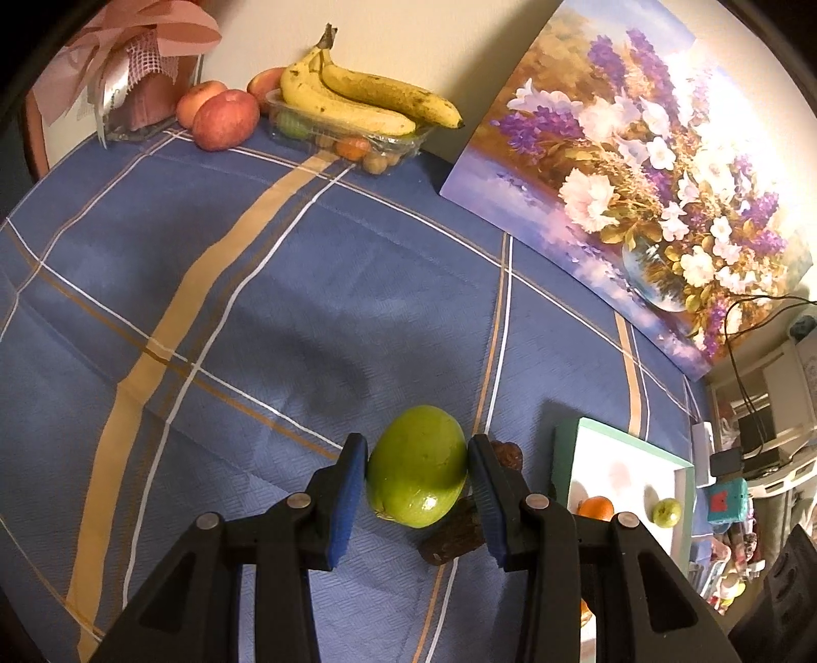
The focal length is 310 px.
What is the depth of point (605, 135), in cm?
22.4
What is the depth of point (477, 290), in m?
0.277
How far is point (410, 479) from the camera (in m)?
0.106
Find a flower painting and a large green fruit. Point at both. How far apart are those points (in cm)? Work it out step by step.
Flower painting: pixel (619, 153), depth ≈ 23.2 cm
Large green fruit: pixel (418, 463), depth ≈ 10.8 cm
Gap in the image plane ≈ 34.6 cm
Depth gap = 23.2 - 10.8 = 12.4 cm
Total distance = √(gap in the image plane² + depth gap²) = √(34.6² + 12.4²) = 36.8 cm
